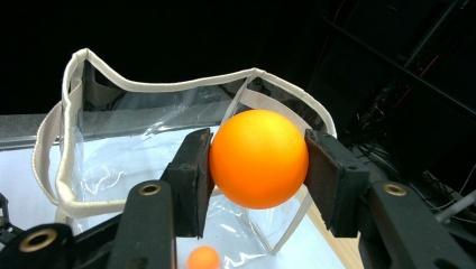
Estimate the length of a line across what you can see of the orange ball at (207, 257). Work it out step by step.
True size ≈ 3.7 cm
Opposite edges: (189, 257), (219, 257)
Size in the image = 219 - 189 = 30 px
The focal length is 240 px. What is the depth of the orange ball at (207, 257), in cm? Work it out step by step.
Distance = focal length · true size / size in the image = 240 · 3.7 / 30 = 29.6 cm
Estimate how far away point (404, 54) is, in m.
1.55
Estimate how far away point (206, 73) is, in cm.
125.4
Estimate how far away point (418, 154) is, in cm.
142.0
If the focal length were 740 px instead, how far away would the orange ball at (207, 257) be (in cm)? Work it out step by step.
Distance = focal length · true size / size in the image = 740 · 3.7 / 30 = 91.3 cm
